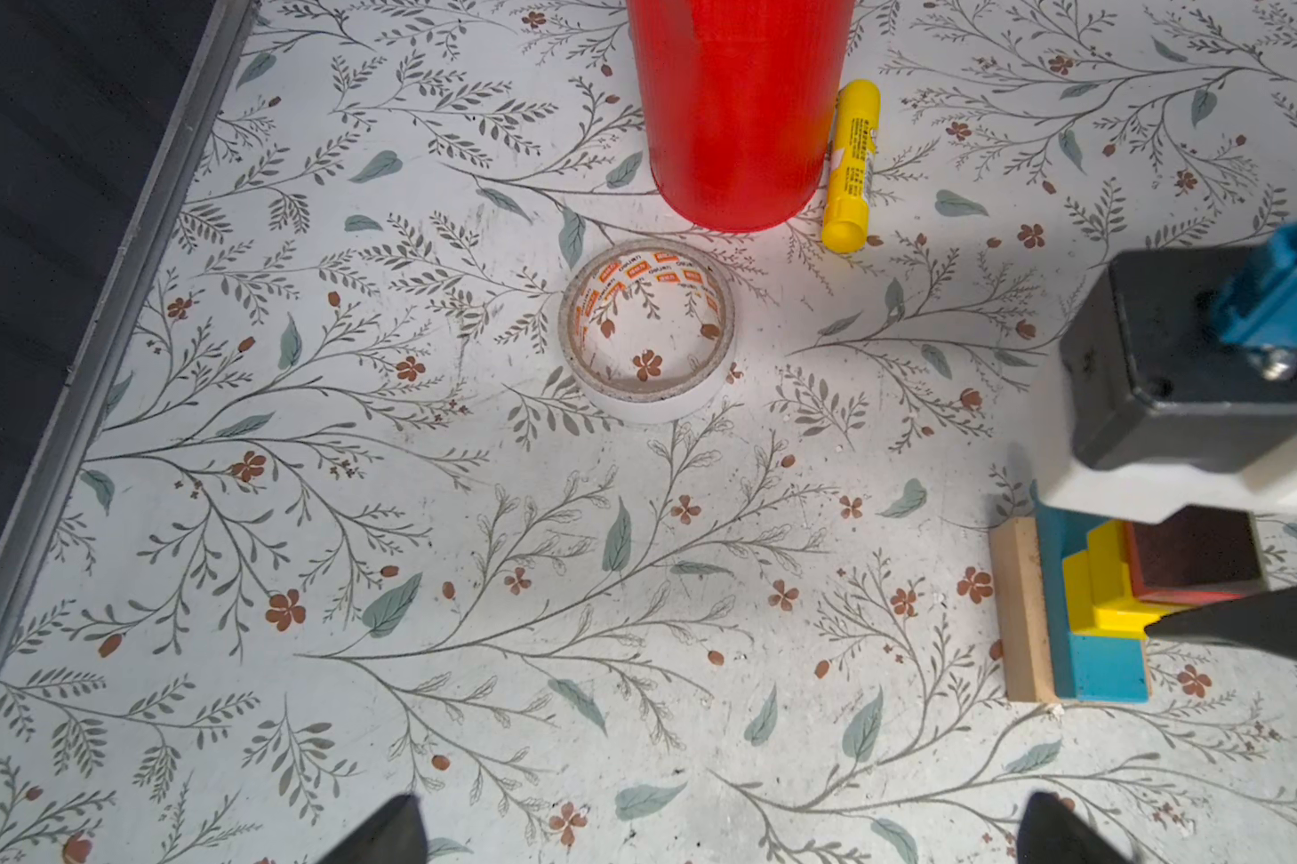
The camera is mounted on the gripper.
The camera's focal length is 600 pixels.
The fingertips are 18.5 cm off the table.
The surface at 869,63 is 0.0 cm above the table.
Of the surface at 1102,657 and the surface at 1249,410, the surface at 1249,410 is higher.
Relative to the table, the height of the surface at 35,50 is 2.9 cm.
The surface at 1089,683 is 4.4 cm above the table.
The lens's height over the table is 29.0 cm.
